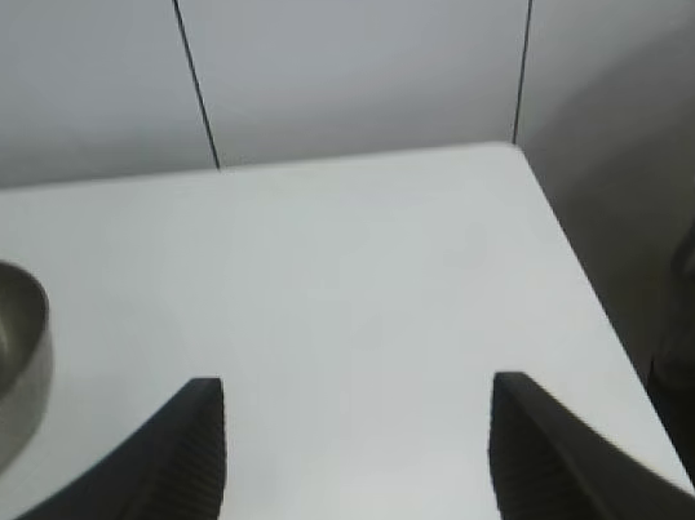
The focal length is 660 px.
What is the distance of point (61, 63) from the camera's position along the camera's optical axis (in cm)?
62.6

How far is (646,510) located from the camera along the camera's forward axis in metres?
0.075

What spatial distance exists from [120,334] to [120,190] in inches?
8.42

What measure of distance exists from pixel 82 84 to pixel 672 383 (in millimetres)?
650

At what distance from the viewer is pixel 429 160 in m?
0.709

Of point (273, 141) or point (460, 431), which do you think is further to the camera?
point (273, 141)

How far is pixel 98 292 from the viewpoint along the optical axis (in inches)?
21.79

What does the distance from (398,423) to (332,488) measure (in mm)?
64

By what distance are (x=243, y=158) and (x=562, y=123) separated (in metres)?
0.346

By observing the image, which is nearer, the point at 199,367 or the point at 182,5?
the point at 199,367

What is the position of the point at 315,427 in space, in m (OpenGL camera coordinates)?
(-0.021, -0.112, -0.444)

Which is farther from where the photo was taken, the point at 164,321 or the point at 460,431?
the point at 164,321

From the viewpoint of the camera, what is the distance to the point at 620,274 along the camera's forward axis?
868 mm

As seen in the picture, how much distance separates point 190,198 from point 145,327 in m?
0.183

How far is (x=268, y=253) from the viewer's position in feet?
1.937

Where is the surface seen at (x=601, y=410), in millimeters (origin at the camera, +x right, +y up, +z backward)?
(171, -102, -452)

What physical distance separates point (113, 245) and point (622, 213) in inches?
22.88

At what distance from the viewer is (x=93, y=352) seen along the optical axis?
50.0 cm

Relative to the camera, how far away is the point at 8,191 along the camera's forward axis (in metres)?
0.669

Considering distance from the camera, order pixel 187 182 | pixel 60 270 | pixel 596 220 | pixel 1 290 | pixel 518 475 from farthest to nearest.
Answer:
pixel 596 220 → pixel 187 182 → pixel 60 270 → pixel 1 290 → pixel 518 475

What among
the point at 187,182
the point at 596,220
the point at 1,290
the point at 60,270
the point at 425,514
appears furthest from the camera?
the point at 596,220

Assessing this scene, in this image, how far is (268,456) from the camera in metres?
0.428

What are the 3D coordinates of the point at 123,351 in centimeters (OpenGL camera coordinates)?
(-16.8, -6.9, -50.0)
